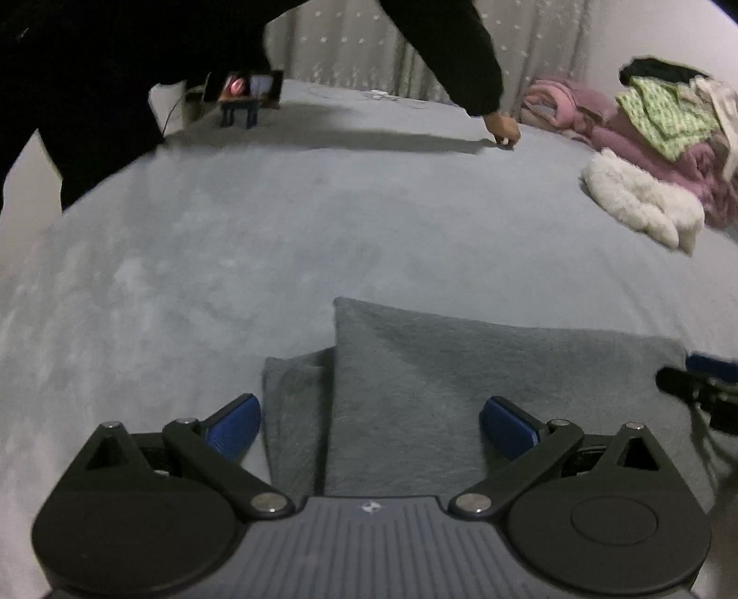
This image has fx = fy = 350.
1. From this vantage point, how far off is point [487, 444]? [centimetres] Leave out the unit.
12.4
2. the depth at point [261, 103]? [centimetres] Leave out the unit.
58.8
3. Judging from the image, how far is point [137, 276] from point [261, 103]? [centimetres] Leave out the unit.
54.6
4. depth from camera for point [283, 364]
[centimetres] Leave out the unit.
15.8
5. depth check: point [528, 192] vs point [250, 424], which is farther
point [528, 192]
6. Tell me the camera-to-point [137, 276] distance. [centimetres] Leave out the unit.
19.6
